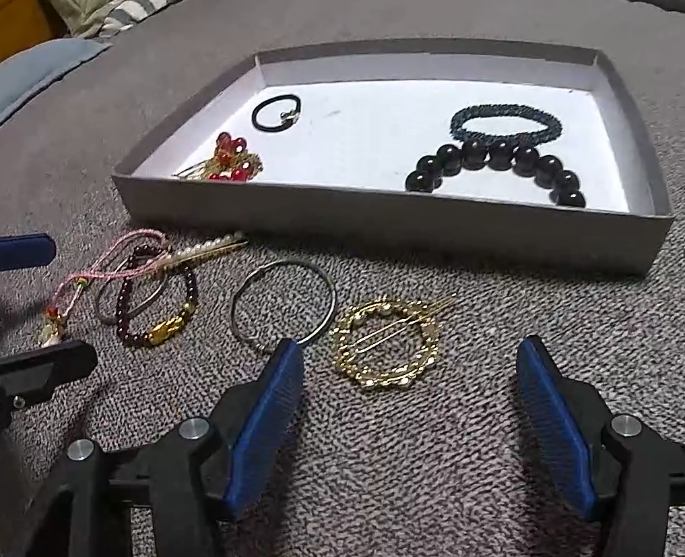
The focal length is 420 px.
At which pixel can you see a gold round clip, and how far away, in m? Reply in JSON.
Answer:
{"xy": [388, 344], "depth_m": 0.148}

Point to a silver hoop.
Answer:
[283, 307]

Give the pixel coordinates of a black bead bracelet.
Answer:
(496,166)

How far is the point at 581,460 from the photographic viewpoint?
0.064 metres

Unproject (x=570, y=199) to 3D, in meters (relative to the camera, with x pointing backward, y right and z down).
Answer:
(-0.165, 0.103, -0.035)

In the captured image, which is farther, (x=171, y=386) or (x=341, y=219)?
(x=341, y=219)

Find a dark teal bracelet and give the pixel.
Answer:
[506, 124]

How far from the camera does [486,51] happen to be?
10.14 inches

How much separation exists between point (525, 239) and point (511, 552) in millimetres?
112

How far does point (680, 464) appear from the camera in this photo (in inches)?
2.17

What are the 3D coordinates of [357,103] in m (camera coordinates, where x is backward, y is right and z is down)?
(-0.283, 0.008, -0.127)

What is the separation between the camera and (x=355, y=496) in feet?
0.371

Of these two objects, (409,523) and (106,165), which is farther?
(106,165)

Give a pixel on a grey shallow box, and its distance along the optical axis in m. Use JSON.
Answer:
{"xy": [384, 213], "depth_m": 0.163}

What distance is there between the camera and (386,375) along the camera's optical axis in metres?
0.138

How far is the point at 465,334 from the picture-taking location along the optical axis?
144mm

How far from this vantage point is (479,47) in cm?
25.8

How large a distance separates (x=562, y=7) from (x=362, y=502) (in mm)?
616

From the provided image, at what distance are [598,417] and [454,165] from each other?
0.160 meters

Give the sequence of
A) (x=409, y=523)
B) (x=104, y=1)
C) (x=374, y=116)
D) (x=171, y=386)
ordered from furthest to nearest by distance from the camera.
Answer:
(x=104, y=1) > (x=374, y=116) > (x=171, y=386) > (x=409, y=523)

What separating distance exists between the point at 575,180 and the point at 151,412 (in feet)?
0.700

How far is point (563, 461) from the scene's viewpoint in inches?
2.80
